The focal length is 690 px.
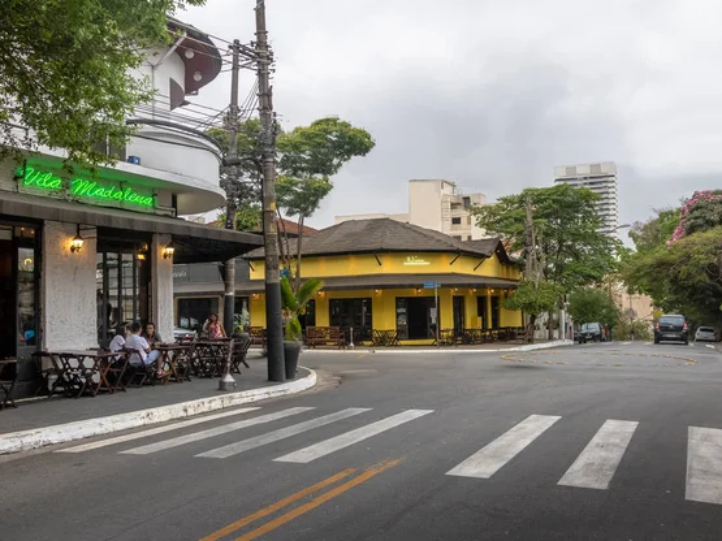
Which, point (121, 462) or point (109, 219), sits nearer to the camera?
point (121, 462)

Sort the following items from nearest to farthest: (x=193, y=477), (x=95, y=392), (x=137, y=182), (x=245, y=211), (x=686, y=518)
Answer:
(x=686, y=518) → (x=193, y=477) → (x=95, y=392) → (x=137, y=182) → (x=245, y=211)

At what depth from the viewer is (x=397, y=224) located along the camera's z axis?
39787 mm

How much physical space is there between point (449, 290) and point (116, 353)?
24.1 meters

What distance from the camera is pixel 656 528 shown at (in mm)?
5225

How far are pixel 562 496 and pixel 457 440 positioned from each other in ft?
8.50

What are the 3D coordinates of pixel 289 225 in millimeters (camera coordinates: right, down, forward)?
(-5248, -3291, 50329)

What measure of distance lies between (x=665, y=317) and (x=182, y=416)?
38.0 meters

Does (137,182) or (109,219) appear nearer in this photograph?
(109,219)

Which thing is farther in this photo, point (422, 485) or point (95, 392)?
point (95, 392)

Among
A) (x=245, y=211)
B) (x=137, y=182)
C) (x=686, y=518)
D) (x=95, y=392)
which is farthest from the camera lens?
(x=245, y=211)

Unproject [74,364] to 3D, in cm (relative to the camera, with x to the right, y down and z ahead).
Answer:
(-572, 189, 1371)

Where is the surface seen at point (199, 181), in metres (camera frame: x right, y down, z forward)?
(-4.04, -2.23, 17.18)

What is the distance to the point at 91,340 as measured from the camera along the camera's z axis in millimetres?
14289

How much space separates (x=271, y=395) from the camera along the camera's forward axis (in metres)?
13.9

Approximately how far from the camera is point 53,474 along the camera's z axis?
731 cm

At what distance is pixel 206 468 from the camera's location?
23.9 ft

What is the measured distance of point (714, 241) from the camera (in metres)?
40.3

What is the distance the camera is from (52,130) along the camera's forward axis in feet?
31.6

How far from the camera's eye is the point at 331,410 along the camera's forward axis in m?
11.5

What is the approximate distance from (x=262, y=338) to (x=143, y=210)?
66.5 feet

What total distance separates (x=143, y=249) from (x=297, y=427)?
828 cm

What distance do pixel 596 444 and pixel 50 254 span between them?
10.7 metres
